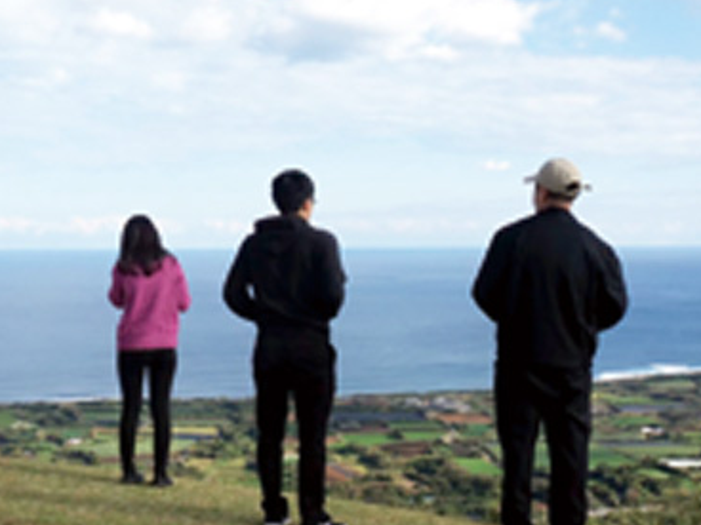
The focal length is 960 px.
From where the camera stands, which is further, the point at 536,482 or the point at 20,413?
the point at 20,413

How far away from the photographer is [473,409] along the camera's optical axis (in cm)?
5065

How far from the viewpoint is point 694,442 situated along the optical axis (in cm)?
4165

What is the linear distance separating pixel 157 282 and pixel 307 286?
6.48ft

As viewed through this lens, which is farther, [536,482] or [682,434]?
[682,434]

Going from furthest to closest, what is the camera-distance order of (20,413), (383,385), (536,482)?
(383,385)
(20,413)
(536,482)

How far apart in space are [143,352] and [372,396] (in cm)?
5095

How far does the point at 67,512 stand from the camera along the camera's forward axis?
658cm

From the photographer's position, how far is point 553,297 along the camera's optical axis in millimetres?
5834

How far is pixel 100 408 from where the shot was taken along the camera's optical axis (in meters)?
46.9

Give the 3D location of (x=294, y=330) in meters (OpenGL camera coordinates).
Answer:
(-0.38, -0.45, -6.32)

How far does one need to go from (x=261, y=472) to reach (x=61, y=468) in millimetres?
3037

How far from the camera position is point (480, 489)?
83.7 feet

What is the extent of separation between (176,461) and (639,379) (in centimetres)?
5876

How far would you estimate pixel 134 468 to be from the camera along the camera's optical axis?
8222mm

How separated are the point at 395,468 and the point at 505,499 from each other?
23818 millimetres

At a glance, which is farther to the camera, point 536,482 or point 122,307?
point 536,482

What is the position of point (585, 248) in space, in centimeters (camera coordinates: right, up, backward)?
(139, 8, -589)

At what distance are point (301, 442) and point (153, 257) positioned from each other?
7.54 feet

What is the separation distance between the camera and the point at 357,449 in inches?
1358

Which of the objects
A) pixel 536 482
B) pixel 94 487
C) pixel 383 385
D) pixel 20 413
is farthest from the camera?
pixel 383 385

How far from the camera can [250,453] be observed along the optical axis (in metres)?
28.4

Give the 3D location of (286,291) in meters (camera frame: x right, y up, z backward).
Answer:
(-0.43, -0.20, -6.31)
